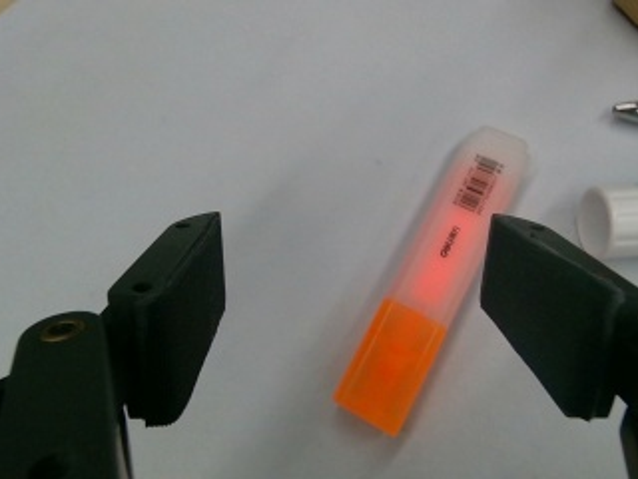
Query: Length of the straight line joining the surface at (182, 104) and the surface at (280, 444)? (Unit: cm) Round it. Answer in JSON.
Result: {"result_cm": 15}
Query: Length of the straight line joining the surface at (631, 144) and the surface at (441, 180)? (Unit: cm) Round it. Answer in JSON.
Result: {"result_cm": 8}
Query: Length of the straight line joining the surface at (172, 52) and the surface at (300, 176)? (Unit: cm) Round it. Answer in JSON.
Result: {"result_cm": 10}
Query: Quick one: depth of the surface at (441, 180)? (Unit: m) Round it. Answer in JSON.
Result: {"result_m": 0.18}
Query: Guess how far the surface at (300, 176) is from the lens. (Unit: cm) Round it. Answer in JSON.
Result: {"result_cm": 18}
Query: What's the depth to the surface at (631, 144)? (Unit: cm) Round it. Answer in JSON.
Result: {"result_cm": 17}
